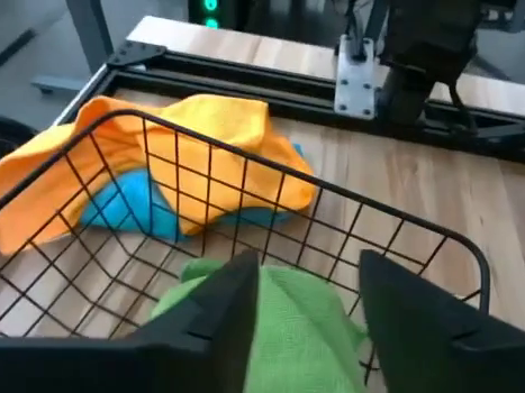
Distance from the claw tips to the green towel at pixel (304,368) is estimated at eighty-seven millimetres.
The basket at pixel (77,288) is located two hundred eighty millimetres from the end effector's fingertips.
The TCP must translate sideways to align with the cloth at pixel (231,119), by sixty-eight millimetres left.
Along where the gripper points, the separation between its tips and the cloth at pixel (231,119) is three hundred twenty-nine millimetres.
